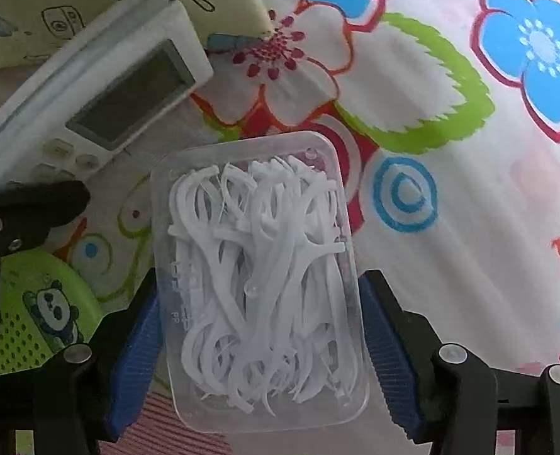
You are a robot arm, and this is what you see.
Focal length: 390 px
How far is the spot at (x=375, y=90) located from the spot at (x=201, y=331)? (in mm) Tell me briefly.

It's about 103 millimetres.

Between the spot at (x=172, y=272) and the spot at (x=251, y=189), how far is it? (in mm) Tell me briefly.

I'd say 35 millimetres.

What's the distance from my viewpoint to the spot at (x=375, y=90)? (in mm) Tell me briefly.

Maybe 135 millimetres.

